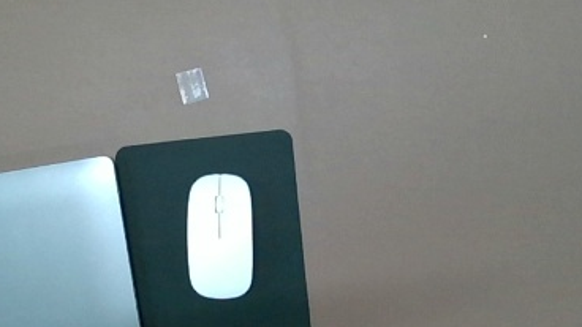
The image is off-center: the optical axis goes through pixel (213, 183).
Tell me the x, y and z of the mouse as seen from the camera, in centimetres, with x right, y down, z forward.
(0.6, 4.7, 55.5)
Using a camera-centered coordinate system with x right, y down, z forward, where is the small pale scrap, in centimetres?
(-1.8, -8.9, 55.6)
